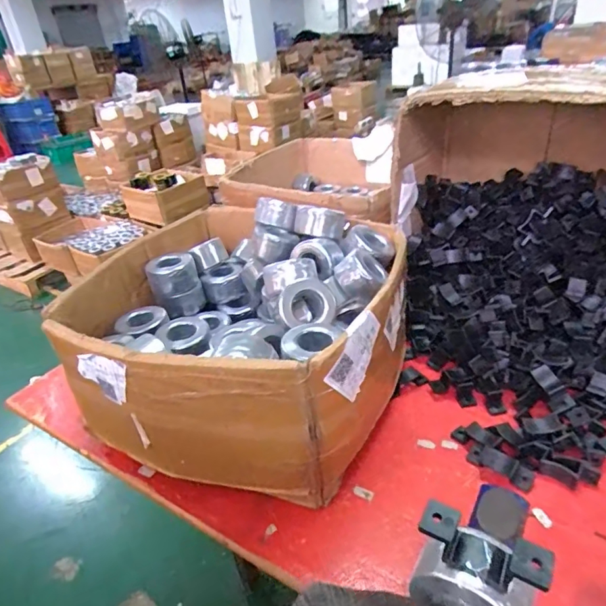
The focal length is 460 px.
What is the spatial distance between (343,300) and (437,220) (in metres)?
0.287

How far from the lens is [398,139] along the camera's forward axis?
652mm

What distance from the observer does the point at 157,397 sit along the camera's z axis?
418mm

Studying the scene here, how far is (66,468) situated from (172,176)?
143.9 cm

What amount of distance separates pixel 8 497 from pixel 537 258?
5.417ft

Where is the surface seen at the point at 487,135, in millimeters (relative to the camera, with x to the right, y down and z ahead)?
(291, -265, 723)

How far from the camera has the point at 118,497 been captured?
1.438 m

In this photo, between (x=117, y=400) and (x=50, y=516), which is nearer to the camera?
(x=117, y=400)

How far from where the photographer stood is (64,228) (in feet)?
7.959

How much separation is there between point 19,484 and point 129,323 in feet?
4.245

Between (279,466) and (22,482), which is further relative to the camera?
(22,482)

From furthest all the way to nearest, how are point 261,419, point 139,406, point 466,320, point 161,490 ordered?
point 466,320, point 161,490, point 139,406, point 261,419

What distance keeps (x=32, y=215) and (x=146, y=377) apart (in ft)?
8.150

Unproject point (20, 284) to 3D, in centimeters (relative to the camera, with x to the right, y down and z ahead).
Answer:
(-152.8, -9.8, 248.1)

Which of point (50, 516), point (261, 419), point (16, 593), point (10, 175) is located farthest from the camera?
point (10, 175)

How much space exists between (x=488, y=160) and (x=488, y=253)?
200 millimetres

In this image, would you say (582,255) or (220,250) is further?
(220,250)

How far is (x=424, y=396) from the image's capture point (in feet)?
1.882

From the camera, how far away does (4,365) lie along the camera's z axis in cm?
223.7

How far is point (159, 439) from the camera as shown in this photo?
45.8 centimetres

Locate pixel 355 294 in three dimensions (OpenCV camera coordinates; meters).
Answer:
(0.060, -0.009, 0.529)

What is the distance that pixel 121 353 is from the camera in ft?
1.352

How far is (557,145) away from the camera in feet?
2.262
